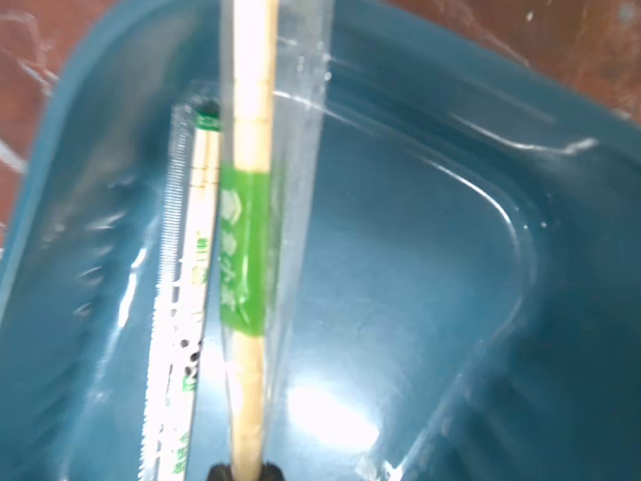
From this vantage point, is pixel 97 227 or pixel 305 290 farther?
pixel 305 290

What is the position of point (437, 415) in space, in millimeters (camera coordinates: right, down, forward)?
(42, 61, 171)

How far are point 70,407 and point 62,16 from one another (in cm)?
14.7

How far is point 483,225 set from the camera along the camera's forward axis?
158mm

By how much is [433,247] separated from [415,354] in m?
0.038

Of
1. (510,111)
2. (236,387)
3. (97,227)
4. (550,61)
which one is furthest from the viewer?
(550,61)

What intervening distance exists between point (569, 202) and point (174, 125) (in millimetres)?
126

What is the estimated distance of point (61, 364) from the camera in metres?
0.145

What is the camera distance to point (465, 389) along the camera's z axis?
167 mm

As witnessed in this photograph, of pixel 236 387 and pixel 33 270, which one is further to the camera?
pixel 33 270

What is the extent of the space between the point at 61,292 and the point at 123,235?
0.030m

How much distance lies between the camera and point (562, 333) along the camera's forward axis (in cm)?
14.4

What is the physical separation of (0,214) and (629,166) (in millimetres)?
208

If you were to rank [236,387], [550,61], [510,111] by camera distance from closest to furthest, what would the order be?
[236,387]
[510,111]
[550,61]

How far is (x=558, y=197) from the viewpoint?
14.8 centimetres

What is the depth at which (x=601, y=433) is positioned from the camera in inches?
4.82

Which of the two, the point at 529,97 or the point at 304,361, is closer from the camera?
the point at 529,97

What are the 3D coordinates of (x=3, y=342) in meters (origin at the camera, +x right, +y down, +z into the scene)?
(-0.090, 0.027, 0.106)

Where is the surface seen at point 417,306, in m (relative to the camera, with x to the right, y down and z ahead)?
(0.033, 0.022, 0.165)

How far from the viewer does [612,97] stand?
0.514ft

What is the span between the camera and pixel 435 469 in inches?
6.73

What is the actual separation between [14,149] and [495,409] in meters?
0.204

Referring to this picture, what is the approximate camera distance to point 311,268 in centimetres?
16.2
